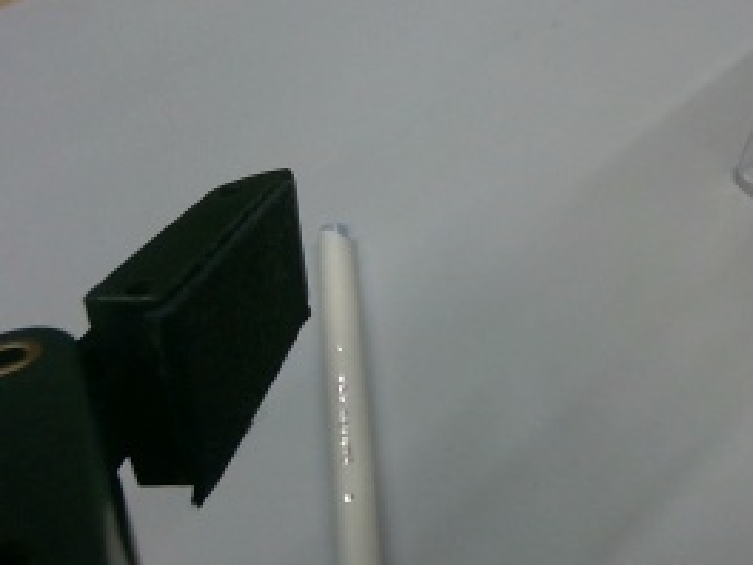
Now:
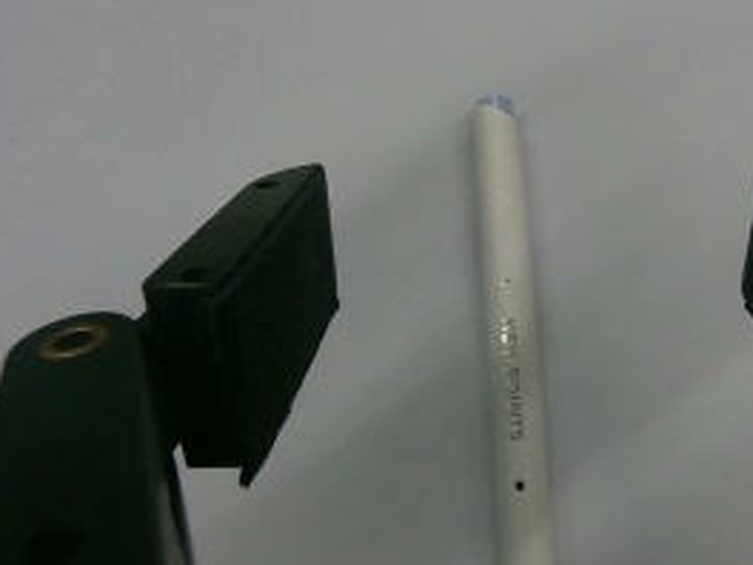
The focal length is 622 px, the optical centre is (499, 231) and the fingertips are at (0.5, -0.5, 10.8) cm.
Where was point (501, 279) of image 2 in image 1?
[337, 346]
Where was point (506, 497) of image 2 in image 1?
[340, 507]
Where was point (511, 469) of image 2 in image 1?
[343, 484]
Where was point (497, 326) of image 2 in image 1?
[335, 381]
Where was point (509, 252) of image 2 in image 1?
[342, 330]
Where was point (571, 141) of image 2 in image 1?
[395, 250]
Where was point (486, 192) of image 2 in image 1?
[326, 290]
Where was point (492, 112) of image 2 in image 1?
[331, 235]
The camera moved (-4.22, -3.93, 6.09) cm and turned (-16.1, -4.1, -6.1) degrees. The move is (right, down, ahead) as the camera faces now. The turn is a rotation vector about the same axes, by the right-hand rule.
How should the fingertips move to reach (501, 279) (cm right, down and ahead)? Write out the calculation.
Match in image 1: (337, 346)
Lens distortion: small
With the camera's turn undone = (337, 346) rotated by (16.1, 4.1, 6.1) degrees = (383, 154)
Parallax in y = 154 - 279 = -125 px
Pixels from centre = 154 - 231 = -77 px
Depth = (focal length · move down - pixels from centre · move ahead) / parallax = (622 · (-3.93) - (-77) · 6.09) / (-125) = (-2444.46 - (-468.93)) / (-125) = -1975.53 / (-125) = 15.8 cm
Right of the camera = (x - centre x) · depth / focal length = (501 - 499) · 15.8 / 622 = 0.1 cm
Down from the camera = (y - centre y) · depth / focal length = (279 - 231) · 15.8 / 622 = 1.2 cm
Offset = (right, down, depth) - fingertips = (0.1, 1.2, 15.8) - (0.5, -0.5, 10.8) = (-0.4, 1.7, 5.0) cm
Between the fingers? no
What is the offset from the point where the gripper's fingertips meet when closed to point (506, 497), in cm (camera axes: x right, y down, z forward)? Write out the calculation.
Match in image 1: (340, 507)
Lens distortion: small
With the camera's turn undone = (340, 507) rotated by (16.1, 4.1, 6.1) degrees = (380, 300)
Parallax in y = 300 - 497 = -197 px
Pixels from centre = 300 - 231 = 69 px
Depth = (focal length · move down - pixels from centre · move ahead) / parallax = (622 · (-3.93) - 69 · 6.09) / (-197) = (-2444.46 - 420.21) / (-197) = -2864.67 / (-197) = 14.5 cm
Right of the camera = (x - centre x) · depth / focal length = (506 - 499) · 14.5 / 622 = 0.2 cm
Down from the camera = (y - centre y) · depth / focal length = (497 - 231) · 14.5 / 622 = 6.2 cm
Offset = (right, down, depth) - fingertips = (0.2, 6.2, 14.5) - (0.5, -0.5, 10.8) = (-0.3, 6.7, 3.7) cm
Between the fingers? no
